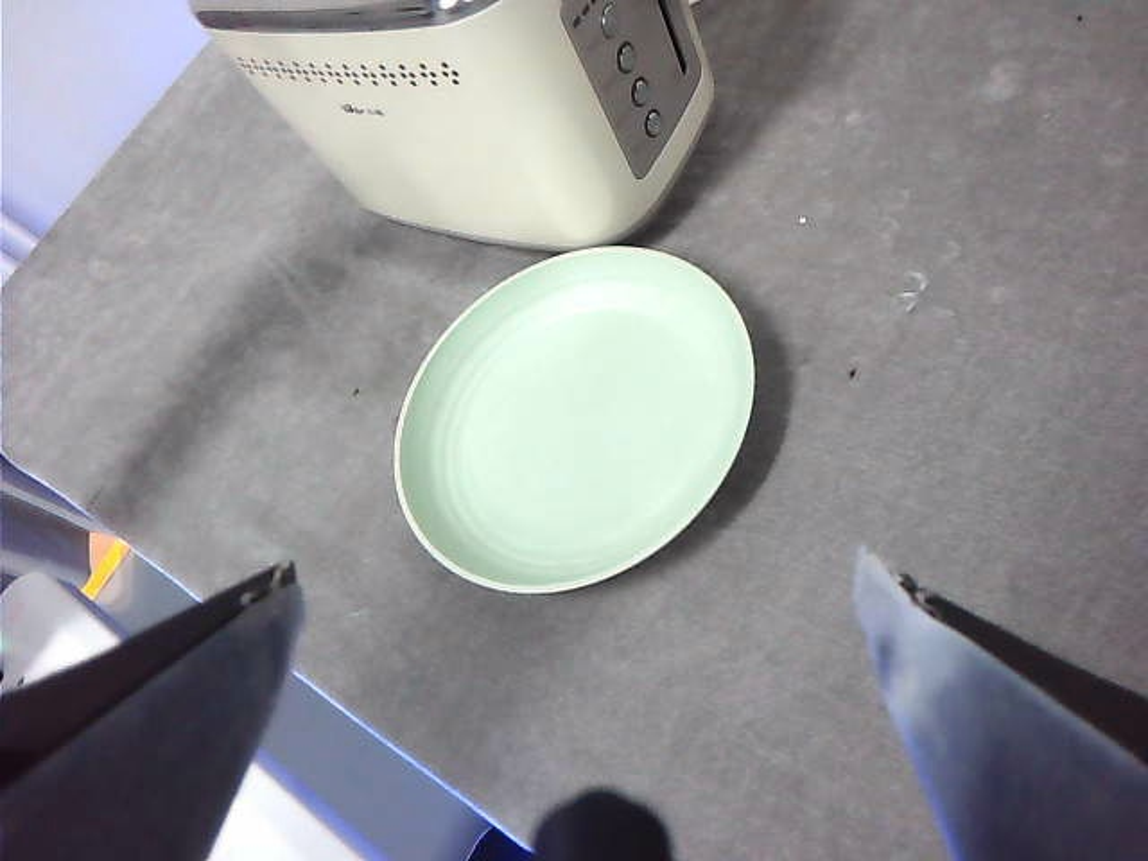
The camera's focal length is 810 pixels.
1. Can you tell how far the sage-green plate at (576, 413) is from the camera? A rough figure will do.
43 centimetres
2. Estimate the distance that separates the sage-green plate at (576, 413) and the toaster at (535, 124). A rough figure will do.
15 centimetres
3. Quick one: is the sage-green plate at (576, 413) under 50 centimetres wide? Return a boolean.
true
